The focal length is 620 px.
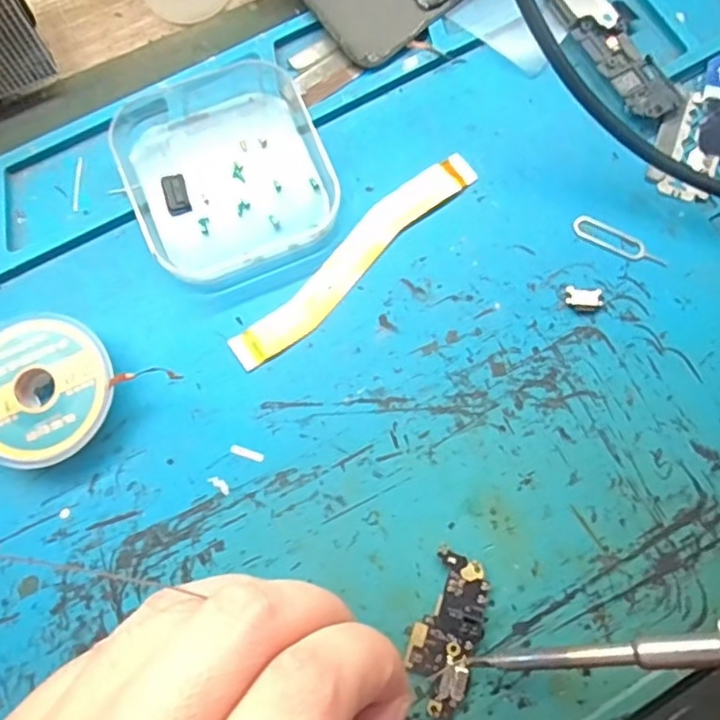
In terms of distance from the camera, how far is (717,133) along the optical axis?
0.720 feet

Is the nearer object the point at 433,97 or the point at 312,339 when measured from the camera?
the point at 312,339

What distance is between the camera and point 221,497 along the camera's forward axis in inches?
7.47

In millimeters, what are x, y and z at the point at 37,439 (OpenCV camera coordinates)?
(-95, 23, 182)

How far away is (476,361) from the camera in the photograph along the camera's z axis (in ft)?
0.659

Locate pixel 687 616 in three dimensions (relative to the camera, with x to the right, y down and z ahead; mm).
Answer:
(96, 75, 182)

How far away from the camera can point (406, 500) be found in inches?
7.49

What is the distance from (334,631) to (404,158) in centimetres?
15.5

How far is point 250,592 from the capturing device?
13.5cm

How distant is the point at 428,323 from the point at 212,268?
2.88 inches

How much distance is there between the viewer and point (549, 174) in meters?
0.215

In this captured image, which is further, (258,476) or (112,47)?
(112,47)

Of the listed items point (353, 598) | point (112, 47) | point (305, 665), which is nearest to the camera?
point (305, 665)

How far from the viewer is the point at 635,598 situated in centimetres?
18.3

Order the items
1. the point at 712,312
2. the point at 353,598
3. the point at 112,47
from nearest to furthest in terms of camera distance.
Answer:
1. the point at 353,598
2. the point at 712,312
3. the point at 112,47

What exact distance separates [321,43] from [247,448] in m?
0.147

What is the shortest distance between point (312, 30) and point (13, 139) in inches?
4.45

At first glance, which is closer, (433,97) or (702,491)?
(702,491)

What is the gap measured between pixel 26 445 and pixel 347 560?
100 millimetres

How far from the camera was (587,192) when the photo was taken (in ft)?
0.704

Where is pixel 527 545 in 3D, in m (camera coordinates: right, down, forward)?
(0.050, 0.056, 0.187)

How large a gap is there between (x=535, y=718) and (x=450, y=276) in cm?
13.4

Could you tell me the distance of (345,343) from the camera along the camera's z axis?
0.202m
